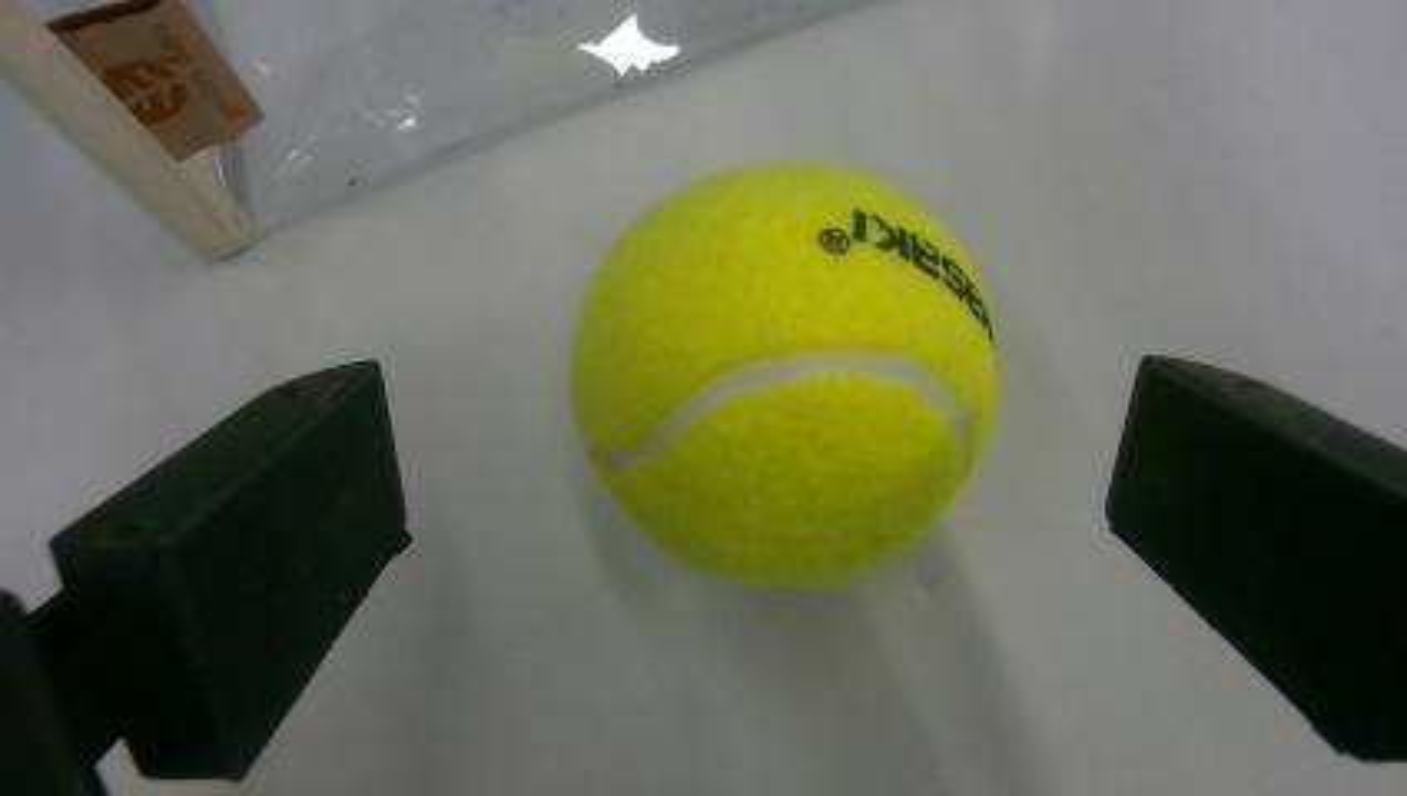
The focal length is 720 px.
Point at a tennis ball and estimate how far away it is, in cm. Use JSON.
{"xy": [784, 356], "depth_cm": 8.7}
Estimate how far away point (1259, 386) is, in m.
0.077
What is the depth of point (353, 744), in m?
0.137
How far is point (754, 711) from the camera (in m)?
0.138
